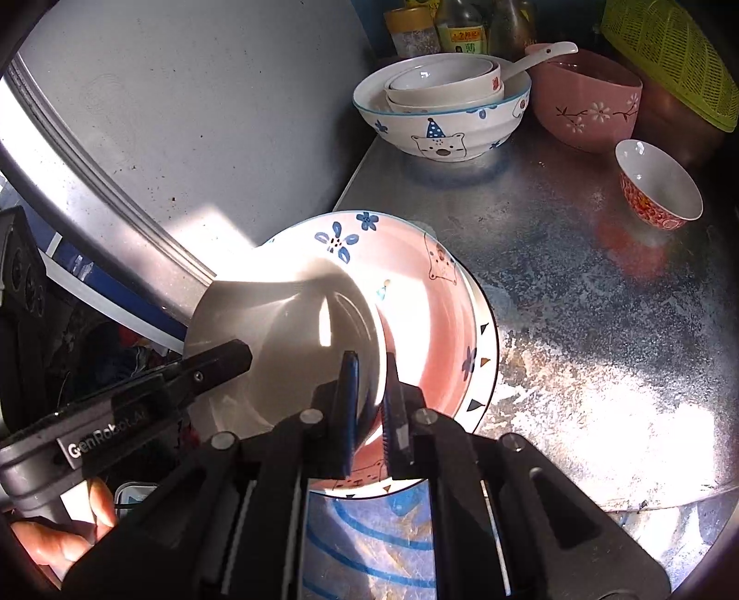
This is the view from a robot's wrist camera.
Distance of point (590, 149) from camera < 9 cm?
No.
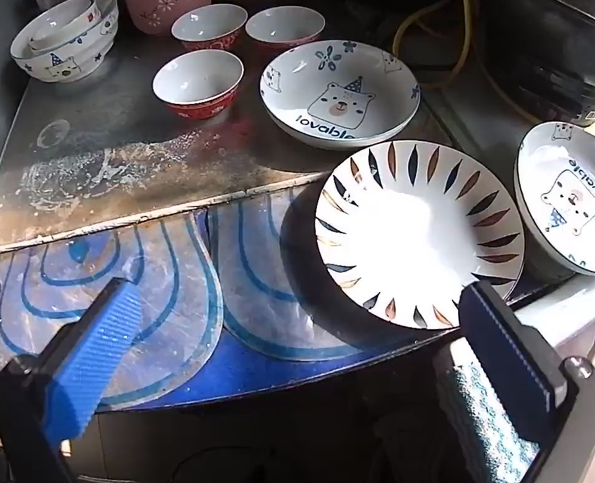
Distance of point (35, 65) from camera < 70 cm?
Yes.
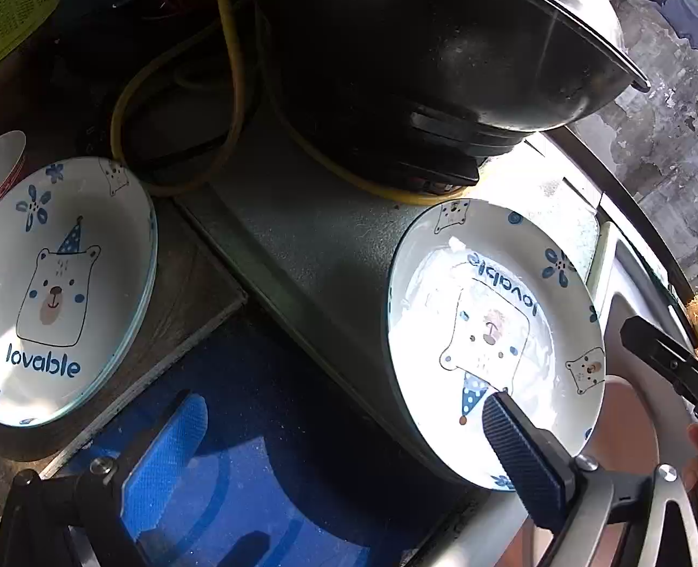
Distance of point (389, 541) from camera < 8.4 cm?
No.
